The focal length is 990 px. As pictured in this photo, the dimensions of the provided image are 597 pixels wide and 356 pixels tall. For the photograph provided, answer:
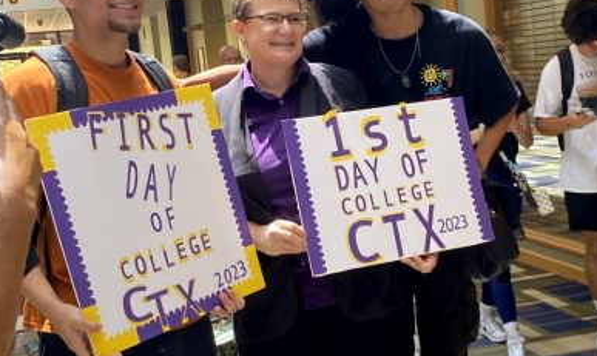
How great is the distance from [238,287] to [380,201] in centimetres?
42

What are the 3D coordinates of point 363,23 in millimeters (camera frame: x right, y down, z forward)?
(177, -414, 2687)

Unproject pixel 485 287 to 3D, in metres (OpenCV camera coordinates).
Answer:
(0.95, 0.55, 4.94)

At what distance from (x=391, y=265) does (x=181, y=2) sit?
22412 millimetres

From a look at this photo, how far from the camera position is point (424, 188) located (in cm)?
237

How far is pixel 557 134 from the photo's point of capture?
4.85 m

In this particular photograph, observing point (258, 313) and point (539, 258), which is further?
point (539, 258)

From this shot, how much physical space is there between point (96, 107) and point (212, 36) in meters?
20.0

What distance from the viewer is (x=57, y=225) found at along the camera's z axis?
1776 mm

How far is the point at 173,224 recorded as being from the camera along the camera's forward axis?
1.97 metres

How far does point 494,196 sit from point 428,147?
455 mm

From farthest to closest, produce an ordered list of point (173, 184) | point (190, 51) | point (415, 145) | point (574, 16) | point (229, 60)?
1. point (190, 51)
2. point (229, 60)
3. point (574, 16)
4. point (415, 145)
5. point (173, 184)

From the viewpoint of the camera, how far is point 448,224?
2.37 m

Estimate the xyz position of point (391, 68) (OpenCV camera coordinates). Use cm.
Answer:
(24, -29, 261)

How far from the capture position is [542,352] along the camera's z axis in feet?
15.5

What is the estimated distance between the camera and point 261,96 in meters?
2.38

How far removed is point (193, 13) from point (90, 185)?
2210 cm

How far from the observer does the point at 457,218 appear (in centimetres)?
239

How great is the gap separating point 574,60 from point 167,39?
2125 cm

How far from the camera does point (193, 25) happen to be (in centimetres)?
2354

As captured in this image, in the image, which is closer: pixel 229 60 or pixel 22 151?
pixel 22 151

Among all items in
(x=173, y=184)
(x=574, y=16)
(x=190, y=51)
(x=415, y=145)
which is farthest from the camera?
(x=190, y=51)
